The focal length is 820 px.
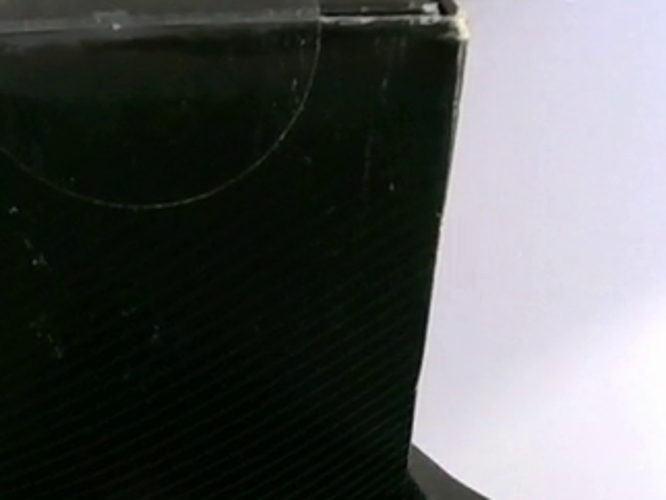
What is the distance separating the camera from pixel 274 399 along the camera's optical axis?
0.089m

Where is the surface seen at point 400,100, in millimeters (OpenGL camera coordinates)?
(6, 13, -73)

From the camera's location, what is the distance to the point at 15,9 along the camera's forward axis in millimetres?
71

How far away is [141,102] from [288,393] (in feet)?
0.117

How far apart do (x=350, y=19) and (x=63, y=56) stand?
2.4 centimetres

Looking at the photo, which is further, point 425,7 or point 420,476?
point 420,476

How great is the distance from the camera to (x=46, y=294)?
79mm

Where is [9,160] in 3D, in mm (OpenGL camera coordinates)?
(-29, 8, -72)

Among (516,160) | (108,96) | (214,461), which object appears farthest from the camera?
(516,160)

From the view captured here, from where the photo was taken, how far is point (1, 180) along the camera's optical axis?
0.239ft

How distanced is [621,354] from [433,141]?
0.786 meters

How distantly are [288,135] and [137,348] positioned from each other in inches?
1.09

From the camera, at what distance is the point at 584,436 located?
0.815m

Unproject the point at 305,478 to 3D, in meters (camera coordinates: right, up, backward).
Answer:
(-0.003, -0.027, -0.095)

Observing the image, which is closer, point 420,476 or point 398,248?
point 398,248

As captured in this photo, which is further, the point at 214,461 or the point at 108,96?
the point at 214,461

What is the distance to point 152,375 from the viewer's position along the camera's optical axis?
0.279 feet

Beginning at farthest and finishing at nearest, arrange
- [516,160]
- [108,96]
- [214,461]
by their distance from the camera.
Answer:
[516,160] → [214,461] → [108,96]

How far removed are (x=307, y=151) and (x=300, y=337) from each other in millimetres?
21

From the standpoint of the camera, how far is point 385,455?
95 mm

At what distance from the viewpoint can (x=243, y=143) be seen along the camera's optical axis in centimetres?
7.4

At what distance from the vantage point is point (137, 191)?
0.245 ft

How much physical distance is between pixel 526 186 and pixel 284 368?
28.69 inches
